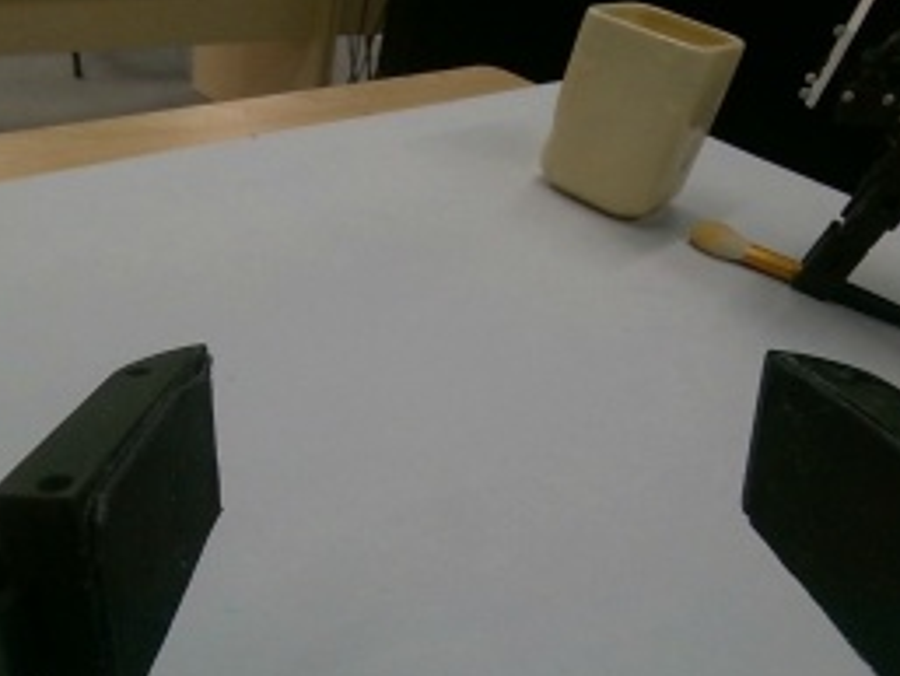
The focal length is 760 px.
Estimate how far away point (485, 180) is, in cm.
50.0
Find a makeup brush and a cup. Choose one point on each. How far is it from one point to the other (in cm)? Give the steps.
Makeup brush: pixel (719, 239), depth ≈ 47.7 cm
Cup: pixel (649, 68), depth ≈ 43.7 cm
Gap across the image ≈ 10.8 cm
Depth gap = 47.7 − 43.7 = 4.0 cm
Total distance = √(gap across the image² + depth gap²) = √(10.8² + 4.0²) = 11.5 cm
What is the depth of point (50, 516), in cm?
6.7
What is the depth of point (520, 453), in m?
0.301
